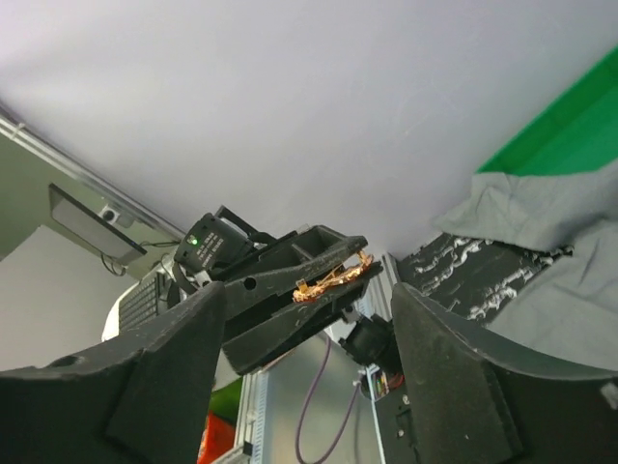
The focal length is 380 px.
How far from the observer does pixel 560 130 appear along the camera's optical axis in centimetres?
74.6

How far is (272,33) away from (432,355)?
2.345ft

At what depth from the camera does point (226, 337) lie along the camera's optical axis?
24.9cm

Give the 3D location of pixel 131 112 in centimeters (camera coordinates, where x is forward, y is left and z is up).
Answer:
(75.2, 36.3, 24.7)

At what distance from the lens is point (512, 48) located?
0.704m

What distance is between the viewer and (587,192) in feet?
1.843

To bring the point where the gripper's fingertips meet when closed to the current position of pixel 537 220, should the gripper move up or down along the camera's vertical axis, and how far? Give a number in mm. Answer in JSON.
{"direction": "up", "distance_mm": 44}

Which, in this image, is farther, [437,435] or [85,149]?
[85,149]

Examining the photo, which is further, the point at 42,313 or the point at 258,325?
the point at 42,313

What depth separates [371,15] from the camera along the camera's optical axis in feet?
2.196

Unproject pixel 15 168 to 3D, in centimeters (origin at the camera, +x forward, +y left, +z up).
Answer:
(210.0, 166.9, 37.9)

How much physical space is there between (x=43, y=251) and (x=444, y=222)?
2.397 m

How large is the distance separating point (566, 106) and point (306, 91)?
506mm

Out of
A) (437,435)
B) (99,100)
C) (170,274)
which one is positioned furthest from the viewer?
(170,274)

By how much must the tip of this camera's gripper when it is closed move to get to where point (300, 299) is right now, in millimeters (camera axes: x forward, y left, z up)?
(69, 5, -17)

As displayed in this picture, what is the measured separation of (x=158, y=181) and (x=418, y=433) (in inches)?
33.03

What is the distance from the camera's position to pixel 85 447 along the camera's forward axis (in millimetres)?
59

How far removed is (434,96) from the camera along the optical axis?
2.459 ft

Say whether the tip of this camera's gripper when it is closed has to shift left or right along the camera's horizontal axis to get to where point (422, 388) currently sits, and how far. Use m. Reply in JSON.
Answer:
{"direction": "right", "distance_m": 0.032}

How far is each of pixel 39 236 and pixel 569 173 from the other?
2.700m

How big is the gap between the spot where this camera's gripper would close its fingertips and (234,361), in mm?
124

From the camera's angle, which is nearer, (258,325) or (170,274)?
(258,325)

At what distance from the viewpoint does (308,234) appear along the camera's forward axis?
265mm

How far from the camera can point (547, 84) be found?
0.740 meters

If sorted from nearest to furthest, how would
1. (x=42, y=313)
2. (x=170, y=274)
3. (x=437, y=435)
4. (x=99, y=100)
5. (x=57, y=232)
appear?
(x=437, y=435) → (x=99, y=100) → (x=170, y=274) → (x=42, y=313) → (x=57, y=232)

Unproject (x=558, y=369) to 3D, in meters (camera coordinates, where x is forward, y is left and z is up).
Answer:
(0.061, -0.040, -0.022)

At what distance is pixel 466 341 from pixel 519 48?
2.648ft
